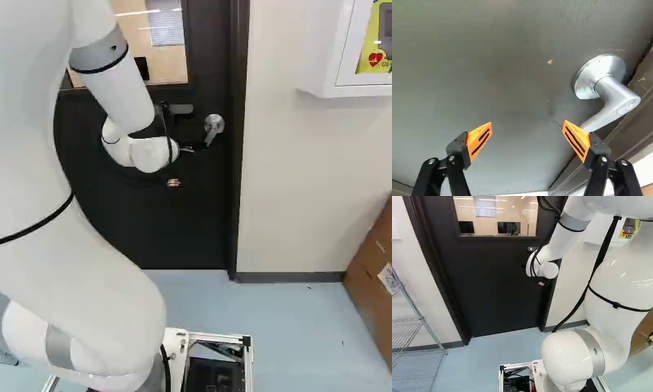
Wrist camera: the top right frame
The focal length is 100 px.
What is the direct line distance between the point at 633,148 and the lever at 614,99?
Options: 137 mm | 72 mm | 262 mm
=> 137 mm
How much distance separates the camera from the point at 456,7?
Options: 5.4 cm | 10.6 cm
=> 10.6 cm
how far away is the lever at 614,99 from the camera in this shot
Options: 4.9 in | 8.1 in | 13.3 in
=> 4.9 in
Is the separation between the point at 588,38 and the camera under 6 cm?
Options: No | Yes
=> No
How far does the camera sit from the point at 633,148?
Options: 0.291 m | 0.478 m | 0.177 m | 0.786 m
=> 0.177 m
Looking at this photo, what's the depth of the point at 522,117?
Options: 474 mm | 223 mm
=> 223 mm
